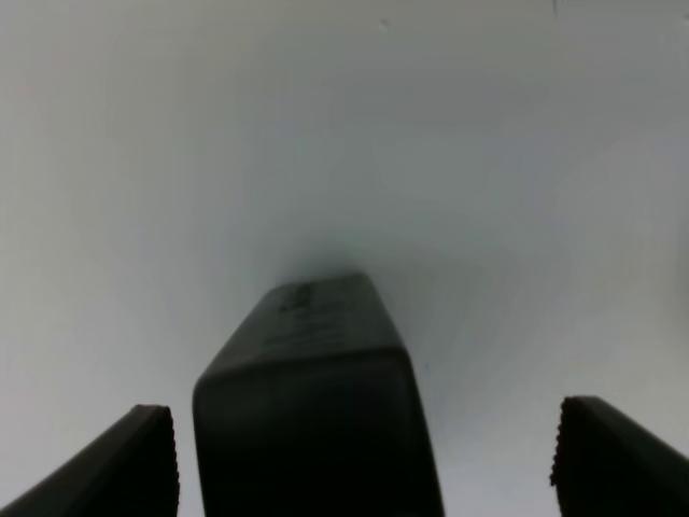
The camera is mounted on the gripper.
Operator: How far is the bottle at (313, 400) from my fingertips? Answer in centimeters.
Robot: About 2.7 centimeters.
